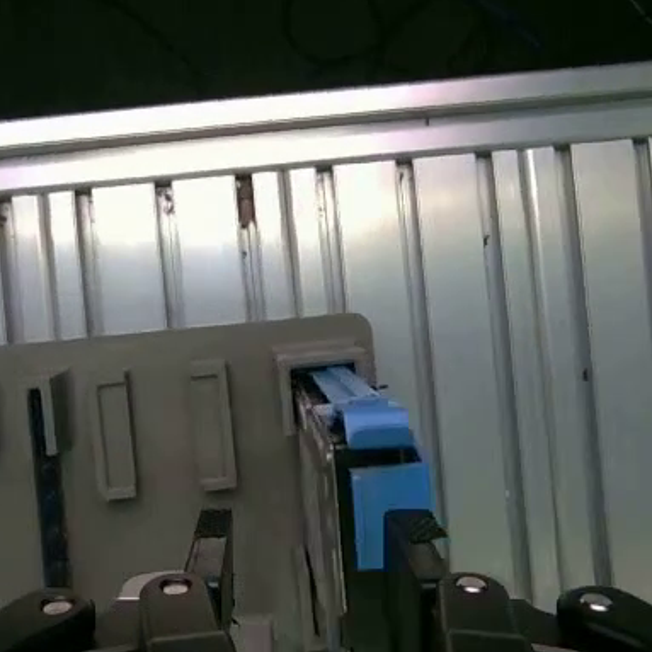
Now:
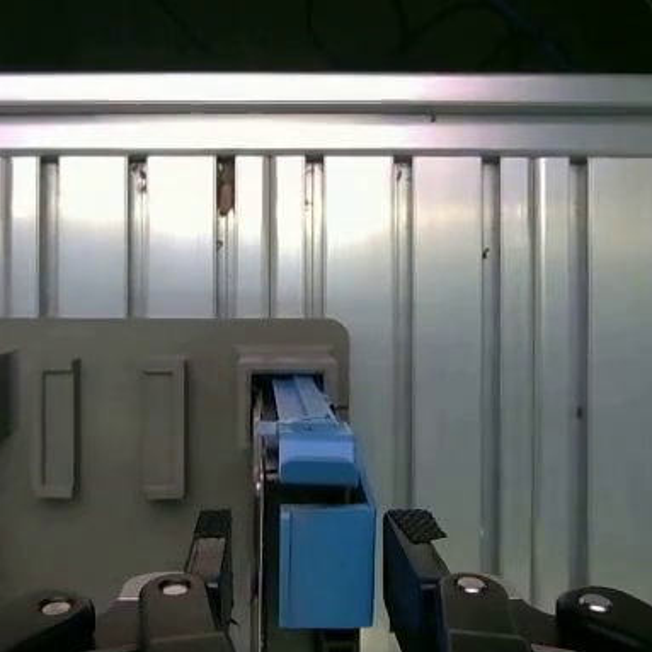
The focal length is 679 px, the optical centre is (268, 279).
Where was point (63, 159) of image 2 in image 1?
[95, 190]
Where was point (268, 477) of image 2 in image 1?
[337, 447]
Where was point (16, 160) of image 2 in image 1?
[52, 196]
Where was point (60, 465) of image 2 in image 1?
[122, 468]
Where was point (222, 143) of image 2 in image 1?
[238, 163]
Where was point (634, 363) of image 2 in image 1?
[629, 326]
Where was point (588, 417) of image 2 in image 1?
[593, 379]
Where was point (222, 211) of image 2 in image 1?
[243, 224]
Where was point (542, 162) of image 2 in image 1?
[529, 153]
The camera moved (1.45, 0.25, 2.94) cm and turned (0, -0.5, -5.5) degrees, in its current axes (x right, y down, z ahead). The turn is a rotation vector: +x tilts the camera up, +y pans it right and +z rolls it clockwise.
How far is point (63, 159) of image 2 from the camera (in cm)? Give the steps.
In image 1: (95, 190)
Lens distortion: small
Without the rotation = (95, 190) rotated by (0, 0.5, 5.5) degrees = (111, 174)
Shift in x = 111 - 63 = 48 px
Pixels from centre = 111 - 268 = -157 px
Depth = (focal length × move right - pixels from centre × move ahead) / shift = (679 × 1.45 - (-157) × 2.94) / 48 = (984.55 - (-461.58)) / 48 = 1446.13 / 48 = 30.1 cm
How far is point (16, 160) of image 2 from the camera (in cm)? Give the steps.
In image 1: (52, 196)
Lens distortion: small
Without the rotation = (52, 196) rotated by (0, 0.5, 5.5) degrees = (67, 176)
Shift in x = 67 - 16 = 51 px
Pixels from centre = 67 - 268 = -201 px
Depth = (focal length × move right - pixels from centre × move ahead) / shift = (679 × 1.45 - (-201) × 2.94) / 51 = (984.55 - (-590.94)) / 51 = 1575.49 / 51 = 30.9 cm
